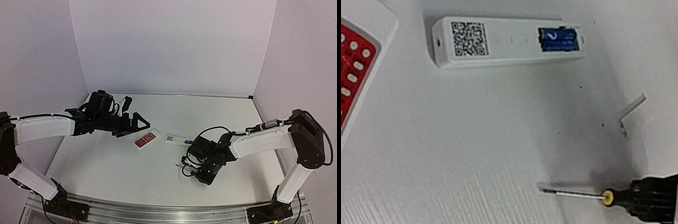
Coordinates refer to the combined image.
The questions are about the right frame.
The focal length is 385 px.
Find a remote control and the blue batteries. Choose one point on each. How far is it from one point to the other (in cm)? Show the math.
Remote control: at (507, 38), depth: about 30.2 cm
Blue batteries: at (559, 37), depth: about 34.1 cm
Difference in the image plane: about 4.3 cm
Depth difference = 34.1 - 30.2 = 3.9 cm
Distance = sqrt(difference in the image plane^2 + depth difference^2) = sqrt(4.3^2 + 3.9^2) = 5.8 cm
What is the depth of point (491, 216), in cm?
27.5
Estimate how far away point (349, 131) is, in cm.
22.3
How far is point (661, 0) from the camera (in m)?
0.529
